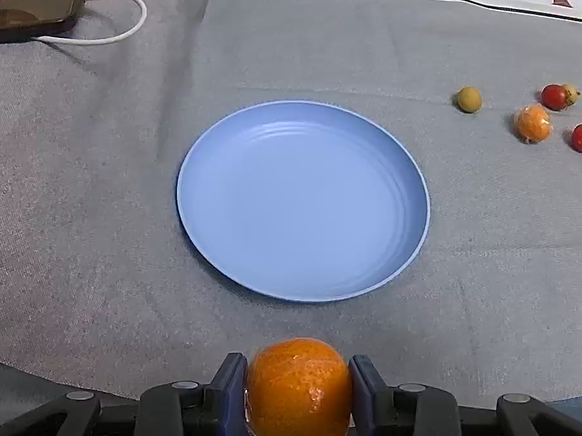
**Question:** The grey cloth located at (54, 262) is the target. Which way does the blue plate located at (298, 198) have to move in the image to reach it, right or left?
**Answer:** left

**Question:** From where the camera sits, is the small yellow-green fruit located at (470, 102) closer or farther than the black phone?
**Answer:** farther

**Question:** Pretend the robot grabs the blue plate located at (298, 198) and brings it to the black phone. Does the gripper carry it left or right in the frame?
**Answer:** left

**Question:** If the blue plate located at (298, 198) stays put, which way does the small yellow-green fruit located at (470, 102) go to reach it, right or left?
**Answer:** left

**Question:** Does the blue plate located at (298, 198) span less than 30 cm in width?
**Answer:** yes

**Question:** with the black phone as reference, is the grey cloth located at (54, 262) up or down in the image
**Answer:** down

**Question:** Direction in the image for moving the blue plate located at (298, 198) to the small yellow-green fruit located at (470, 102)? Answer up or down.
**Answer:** up

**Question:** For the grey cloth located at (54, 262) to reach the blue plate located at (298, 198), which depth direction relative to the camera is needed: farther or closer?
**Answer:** farther

